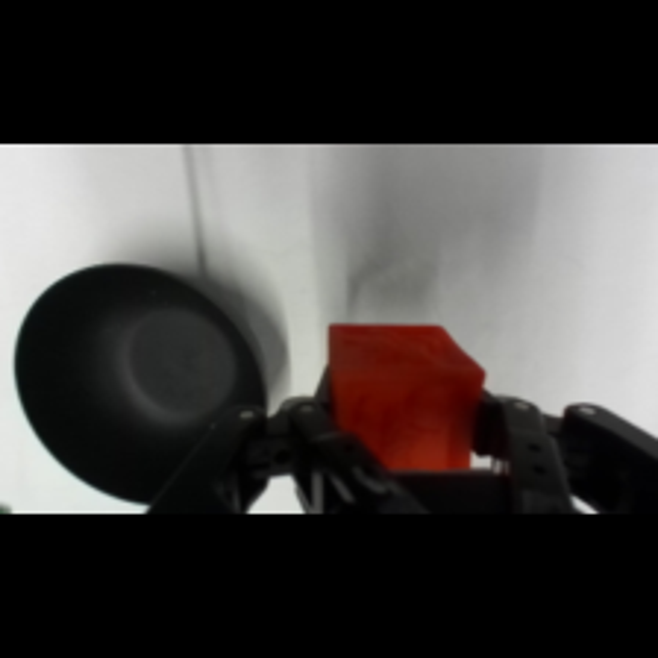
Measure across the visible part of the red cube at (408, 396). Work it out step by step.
Physical size ~ 5.3 cm
Opposite edges: (330, 396), (480, 396)
Apparent size = 480 - 330 = 150 px
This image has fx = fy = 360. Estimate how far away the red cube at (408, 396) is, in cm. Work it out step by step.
Depth = focal length * physical size / apparent size = 360 * 5.3 / 150 = 12.7 cm
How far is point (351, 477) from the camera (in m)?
0.079
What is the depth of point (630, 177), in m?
0.233
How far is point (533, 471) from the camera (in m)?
0.081
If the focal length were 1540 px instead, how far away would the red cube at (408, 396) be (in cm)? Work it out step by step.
Depth = focal length * physical size / apparent size = 1540 * 5.3 / 150 = 54.4 cm
